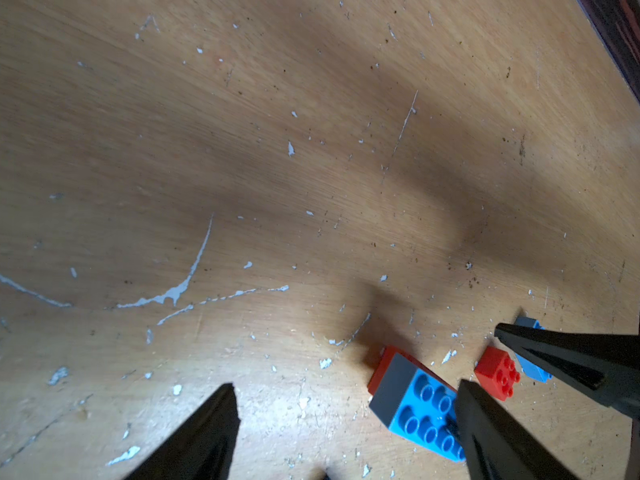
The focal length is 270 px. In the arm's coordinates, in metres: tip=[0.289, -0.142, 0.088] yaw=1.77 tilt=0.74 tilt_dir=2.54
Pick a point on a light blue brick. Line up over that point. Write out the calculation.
Light blue brick: pixel (412, 402)
Going straight down, the gripper lands at: (269, 334)
Gap right in the image: about 0.067 m
Gap up in the image: about -0.035 m
Image right, in the arm's axes = (cos(yaw), sin(yaw)) = (cos(1.77), sin(1.77)) = (-0.198, 0.980)
Image up, in the arm's axes = (-sin(yaw), cos(yaw)) = (-0.980, -0.198)
Move = gap right * image right + gap up * image up = 0.067 * (-0.198, 0.980) + (-0.035) * (-0.980, -0.198) = (0.021, 0.073) m
Target = tip + move = (0.289, -0.142) + (0.021, 0.073) = (0.310, -0.069) m
Length of the move = sqrt(0.021^2 + 0.073^2) = 0.076 m
Lined up already (within 0.02 m)? 0.076 >= 0.02, so no
